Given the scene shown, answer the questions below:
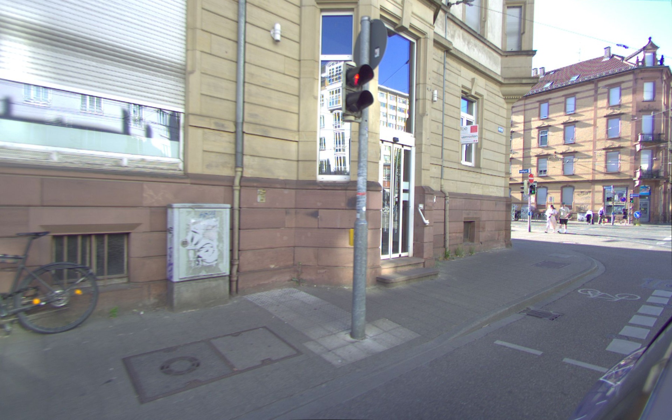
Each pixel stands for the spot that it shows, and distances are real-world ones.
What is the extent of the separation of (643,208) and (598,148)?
7830 millimetres

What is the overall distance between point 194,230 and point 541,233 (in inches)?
757

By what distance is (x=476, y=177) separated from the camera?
34.6ft

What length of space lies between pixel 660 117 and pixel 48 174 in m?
52.4

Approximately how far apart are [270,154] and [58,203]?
9.39 ft

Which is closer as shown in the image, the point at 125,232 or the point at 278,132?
the point at 125,232

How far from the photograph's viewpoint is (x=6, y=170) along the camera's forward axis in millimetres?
3794

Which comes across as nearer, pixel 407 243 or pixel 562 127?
pixel 407 243

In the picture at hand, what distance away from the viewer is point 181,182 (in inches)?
190

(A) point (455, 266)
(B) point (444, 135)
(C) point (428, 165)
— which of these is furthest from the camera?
(B) point (444, 135)

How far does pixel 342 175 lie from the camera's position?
6.29 metres

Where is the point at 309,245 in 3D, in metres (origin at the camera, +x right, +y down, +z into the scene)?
(-0.37, 0.65, 5.99)

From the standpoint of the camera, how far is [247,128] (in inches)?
213

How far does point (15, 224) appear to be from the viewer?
3694 mm

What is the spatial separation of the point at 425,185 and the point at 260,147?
11.2 ft

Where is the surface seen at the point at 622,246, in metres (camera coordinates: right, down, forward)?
(10.87, 1.46, 12.99)

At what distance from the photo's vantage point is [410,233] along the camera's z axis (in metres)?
7.17

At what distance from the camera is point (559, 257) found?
32.6 feet

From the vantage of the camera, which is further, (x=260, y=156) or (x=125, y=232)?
(x=260, y=156)

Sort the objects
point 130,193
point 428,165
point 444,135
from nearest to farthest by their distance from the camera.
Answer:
point 130,193
point 428,165
point 444,135

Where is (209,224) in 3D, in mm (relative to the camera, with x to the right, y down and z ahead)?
(-1644, 238, 4698)

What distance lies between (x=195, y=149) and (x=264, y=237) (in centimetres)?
165

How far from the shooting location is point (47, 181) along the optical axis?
3.87m
